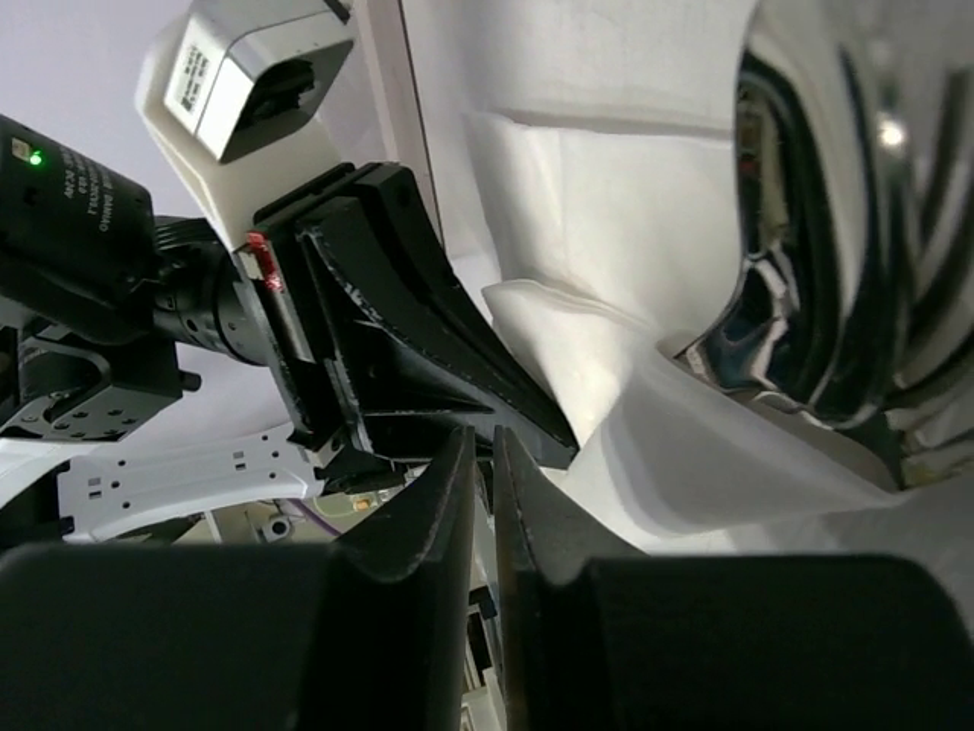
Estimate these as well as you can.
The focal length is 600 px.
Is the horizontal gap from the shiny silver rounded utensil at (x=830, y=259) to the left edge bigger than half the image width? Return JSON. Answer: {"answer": "yes"}
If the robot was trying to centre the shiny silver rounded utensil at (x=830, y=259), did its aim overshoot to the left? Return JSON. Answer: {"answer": "yes"}
